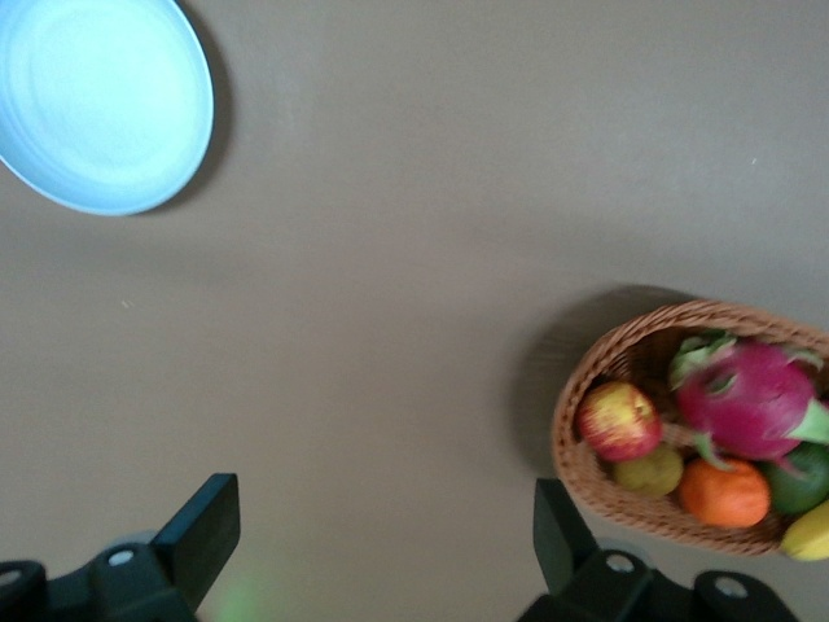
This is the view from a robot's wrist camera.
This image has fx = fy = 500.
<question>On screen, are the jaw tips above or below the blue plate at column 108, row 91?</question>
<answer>Below.</answer>
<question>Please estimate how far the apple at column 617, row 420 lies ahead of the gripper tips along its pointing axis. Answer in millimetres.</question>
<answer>About 273 mm.</answer>
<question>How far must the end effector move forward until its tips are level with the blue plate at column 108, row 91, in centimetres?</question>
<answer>About 27.1 cm.</answer>
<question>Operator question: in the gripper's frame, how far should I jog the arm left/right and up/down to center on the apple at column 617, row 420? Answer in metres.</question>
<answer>Right 0.185 m / down 0.053 m.</answer>
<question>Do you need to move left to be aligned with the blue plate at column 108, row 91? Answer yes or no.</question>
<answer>Yes.</answer>
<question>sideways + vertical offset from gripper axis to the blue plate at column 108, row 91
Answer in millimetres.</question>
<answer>Left 249 mm / up 227 mm.</answer>
